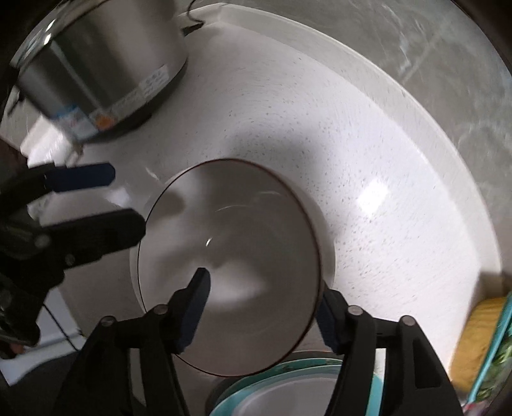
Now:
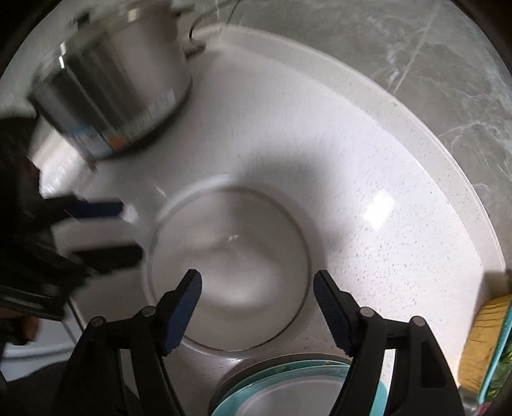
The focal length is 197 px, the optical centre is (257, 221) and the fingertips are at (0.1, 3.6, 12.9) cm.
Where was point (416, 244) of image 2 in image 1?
[418, 239]
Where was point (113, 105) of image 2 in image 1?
[102, 82]
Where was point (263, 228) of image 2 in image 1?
[262, 216]
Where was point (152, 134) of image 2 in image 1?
[143, 113]
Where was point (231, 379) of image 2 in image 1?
[230, 377]
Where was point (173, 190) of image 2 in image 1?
[165, 172]
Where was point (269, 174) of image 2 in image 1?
[269, 158]
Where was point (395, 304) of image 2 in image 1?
[396, 300]
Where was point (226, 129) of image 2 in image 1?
[223, 109]
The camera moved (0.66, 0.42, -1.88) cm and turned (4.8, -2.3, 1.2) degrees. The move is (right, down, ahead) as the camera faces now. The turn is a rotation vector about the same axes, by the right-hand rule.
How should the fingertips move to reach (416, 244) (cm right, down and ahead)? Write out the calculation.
Same point in image 1: (418, 239)
Lens distortion: too large to triangulate
Depth ≈ 21.6 cm
Right of the camera ≈ 23.3 cm
Down from the camera ≈ 3.3 cm
From the fingertips = (right, down, depth) − fingertips = (23.3, 3.3, 21.6) − (0.1, 3.6, 12.9) = (23.2, -0.3, 8.7) cm
Between the fingers? no
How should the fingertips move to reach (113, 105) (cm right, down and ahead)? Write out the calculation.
Same point in image 1: (102, 82)
Lens distortion: too large to triangulate
Depth ≈ 16.5 cm
Right of the camera ≈ -18.3 cm
Down from the camera ≈ -14.9 cm
From the fingertips = (right, down, depth) − fingertips = (-18.3, -14.9, 16.5) − (0.1, 3.6, 12.9) = (-18.4, -18.5, 3.6) cm
Between the fingers? no
